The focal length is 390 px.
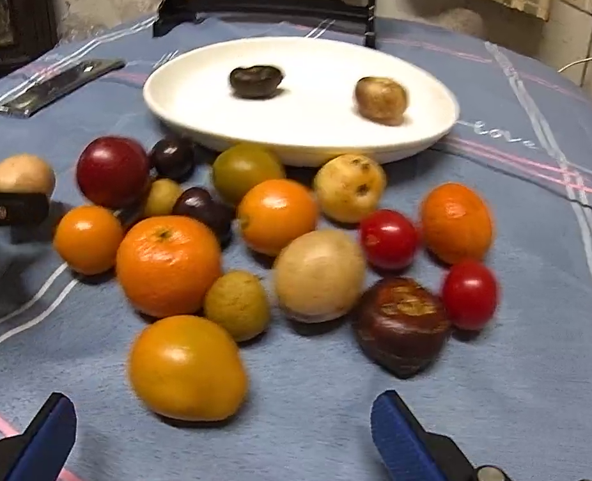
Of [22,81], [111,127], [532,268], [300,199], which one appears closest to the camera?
[300,199]

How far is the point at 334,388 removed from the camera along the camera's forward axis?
0.143 metres

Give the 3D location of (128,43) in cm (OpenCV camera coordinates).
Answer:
(-24.3, -31.7, 51.8)

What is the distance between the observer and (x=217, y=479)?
11.0cm

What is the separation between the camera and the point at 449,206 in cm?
19.0

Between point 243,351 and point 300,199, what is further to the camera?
point 300,199

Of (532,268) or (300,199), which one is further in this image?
(532,268)

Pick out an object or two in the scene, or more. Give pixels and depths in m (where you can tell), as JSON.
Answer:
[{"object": "white oval plate", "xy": [435, 126]}, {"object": "blue-clothed desk", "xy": [550, 382], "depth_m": 0.150}, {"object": "orange fruit", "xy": [187, 369], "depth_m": 0.113}]

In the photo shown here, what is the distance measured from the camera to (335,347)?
0.158m

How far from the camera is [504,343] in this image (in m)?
0.166

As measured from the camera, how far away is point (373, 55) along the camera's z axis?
0.379 meters

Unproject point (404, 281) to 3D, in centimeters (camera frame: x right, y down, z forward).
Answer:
(4.7, 1.6, 16.4)

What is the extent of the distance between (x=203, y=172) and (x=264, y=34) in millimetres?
389

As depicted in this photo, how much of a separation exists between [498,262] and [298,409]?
0.480ft

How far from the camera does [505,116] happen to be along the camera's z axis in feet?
1.197

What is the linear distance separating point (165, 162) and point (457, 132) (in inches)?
9.80

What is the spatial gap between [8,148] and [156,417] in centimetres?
30.2

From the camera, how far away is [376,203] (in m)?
0.212
